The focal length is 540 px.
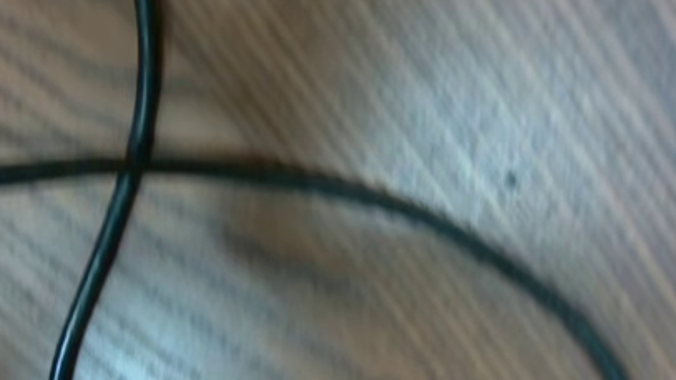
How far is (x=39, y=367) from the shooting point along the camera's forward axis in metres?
0.14

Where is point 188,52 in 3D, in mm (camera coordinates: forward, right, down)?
(130, -36, -33)

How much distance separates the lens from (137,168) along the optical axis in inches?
5.19

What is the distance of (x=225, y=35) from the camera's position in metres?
0.13

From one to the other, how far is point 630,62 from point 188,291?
0.12 meters

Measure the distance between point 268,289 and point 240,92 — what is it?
50 mm

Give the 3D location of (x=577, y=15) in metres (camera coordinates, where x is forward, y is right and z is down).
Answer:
(0.133, 0.054, -0.039)

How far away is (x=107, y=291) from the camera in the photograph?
136 mm

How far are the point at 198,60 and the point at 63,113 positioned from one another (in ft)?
0.12

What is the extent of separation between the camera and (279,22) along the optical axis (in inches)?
5.11

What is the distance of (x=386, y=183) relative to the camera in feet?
0.45

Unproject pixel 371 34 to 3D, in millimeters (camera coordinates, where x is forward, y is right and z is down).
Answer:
(131, 7, -36)

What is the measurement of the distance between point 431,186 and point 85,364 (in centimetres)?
10.4

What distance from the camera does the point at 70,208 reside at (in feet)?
0.44

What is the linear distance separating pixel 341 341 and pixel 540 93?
0.08m

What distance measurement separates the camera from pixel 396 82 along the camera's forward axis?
133mm

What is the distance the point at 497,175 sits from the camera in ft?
0.45

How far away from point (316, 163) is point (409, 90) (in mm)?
28
